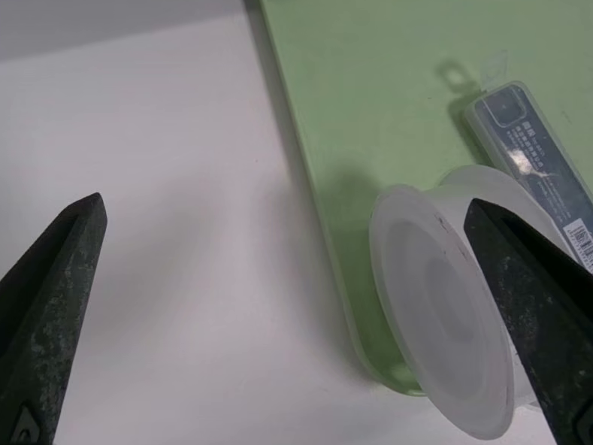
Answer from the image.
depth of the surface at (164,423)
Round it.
23 centimetres
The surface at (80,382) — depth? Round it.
23 centimetres
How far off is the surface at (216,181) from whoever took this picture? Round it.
26 centimetres
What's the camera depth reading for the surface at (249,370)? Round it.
24 centimetres
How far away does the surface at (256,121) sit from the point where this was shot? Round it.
26 centimetres
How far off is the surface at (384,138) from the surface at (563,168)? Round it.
10 centimetres
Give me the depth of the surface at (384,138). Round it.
27 centimetres
